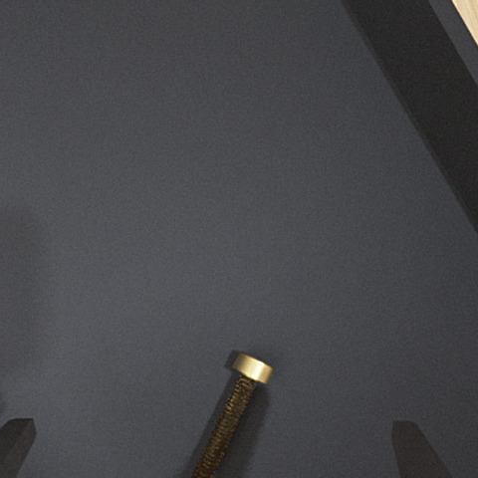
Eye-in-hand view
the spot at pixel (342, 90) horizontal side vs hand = right
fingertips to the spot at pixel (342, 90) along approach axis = 85 mm
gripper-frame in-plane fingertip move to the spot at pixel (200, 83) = left by 9 mm, up by 47 mm
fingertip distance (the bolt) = 36 mm
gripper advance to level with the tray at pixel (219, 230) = 56 mm
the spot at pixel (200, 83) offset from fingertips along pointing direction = 74 mm
